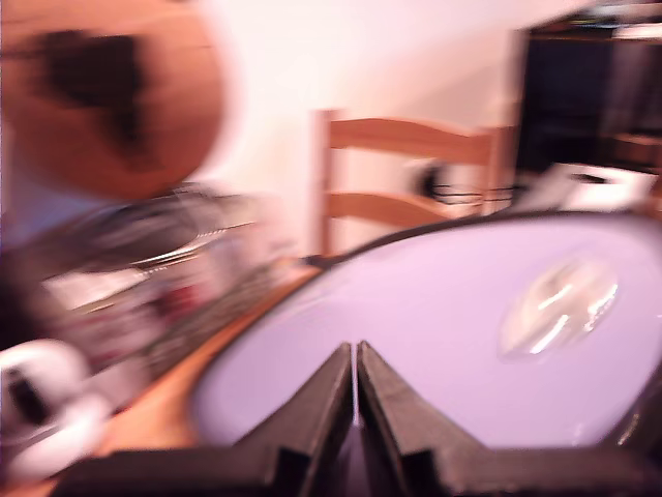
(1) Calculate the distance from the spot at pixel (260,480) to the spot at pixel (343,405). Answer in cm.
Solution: Approx. 5.3 centimetres.
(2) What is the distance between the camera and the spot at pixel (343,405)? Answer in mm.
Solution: Approx. 104 millimetres.
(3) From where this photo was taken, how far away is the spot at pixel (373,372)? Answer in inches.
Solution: Approx. 4.3 inches.
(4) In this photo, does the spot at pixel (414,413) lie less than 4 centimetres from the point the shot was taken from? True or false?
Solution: False.
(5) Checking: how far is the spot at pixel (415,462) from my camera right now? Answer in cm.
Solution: Approx. 6.5 centimetres.
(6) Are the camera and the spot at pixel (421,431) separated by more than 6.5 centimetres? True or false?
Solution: True.
